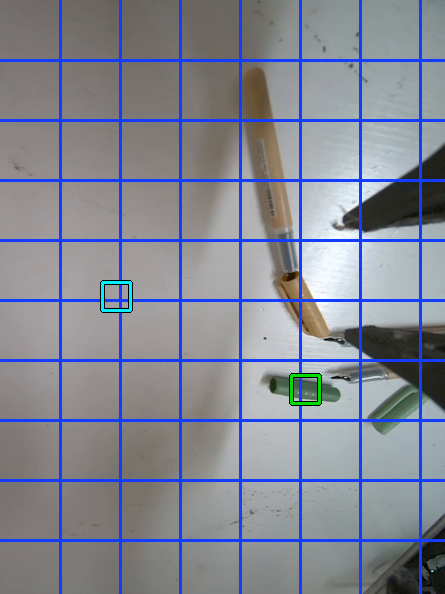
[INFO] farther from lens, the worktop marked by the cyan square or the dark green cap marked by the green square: the dark green cap
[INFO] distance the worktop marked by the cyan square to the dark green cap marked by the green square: 6.3 inches
